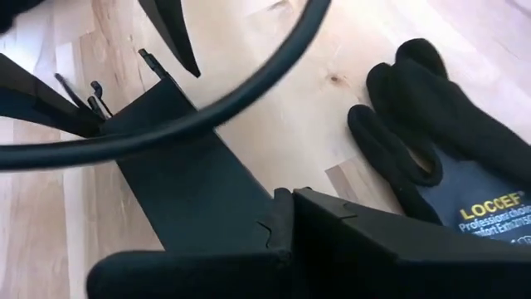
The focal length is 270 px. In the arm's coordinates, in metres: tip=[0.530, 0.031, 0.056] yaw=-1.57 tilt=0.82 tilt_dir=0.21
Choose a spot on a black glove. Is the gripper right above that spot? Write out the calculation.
Black glove: at (440, 158)
Where the gripper would land: (304, 223)
Gap right in the picture ~ 0.076 m
Gap up in the picture ~ 0.031 m
Picture right, in the arm's axes = (cos(yaw), sin(yaw)) = (cos(-1.57), sin(-1.57)) = (0.001, -1.000)
Picture up, in the arm's axes = (-sin(yaw), cos(yaw)) = (1.000, 0.001)
Move = gap right * picture right + gap up * picture up = 0.076 * (0.001, -1.000) + 0.031 * (1.000, 0.001) = (0.031, -0.076) m
Goal = tip + move = (0.530, 0.031) + (0.031, -0.076) = (0.561, -0.045) m
Length of the move = sqrt(0.031**2 + (-0.076)**2) = 0.082 m
Lined up (within 0.02 m)? 0.082 >= 0.02, so no
